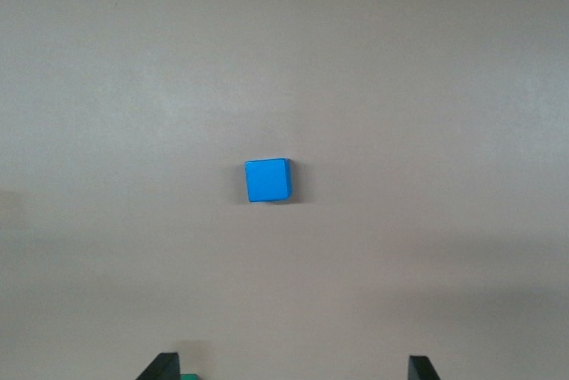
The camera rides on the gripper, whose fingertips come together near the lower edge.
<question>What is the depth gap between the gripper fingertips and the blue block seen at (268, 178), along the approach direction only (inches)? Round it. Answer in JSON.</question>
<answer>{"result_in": 13}</answer>
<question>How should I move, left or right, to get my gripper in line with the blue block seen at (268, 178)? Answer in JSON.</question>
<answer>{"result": "left"}</answer>
